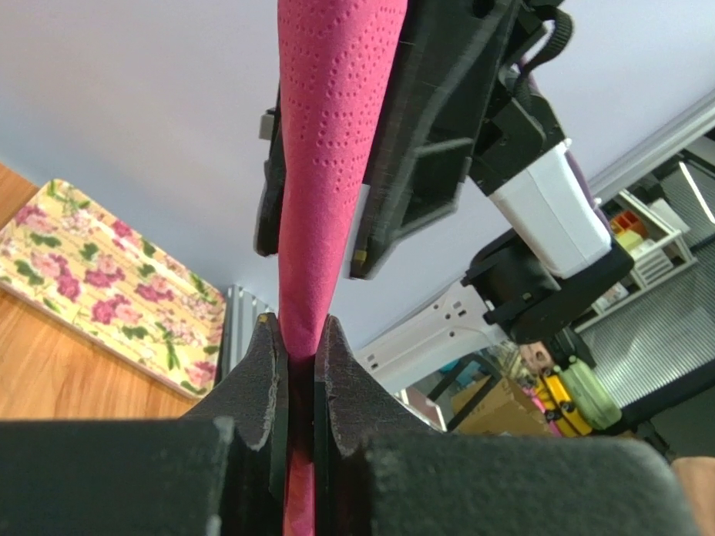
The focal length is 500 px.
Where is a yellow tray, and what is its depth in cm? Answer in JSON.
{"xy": [68, 257], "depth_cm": 59.8}
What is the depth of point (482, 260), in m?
0.503
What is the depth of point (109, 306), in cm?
59.7
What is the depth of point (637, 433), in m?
3.769
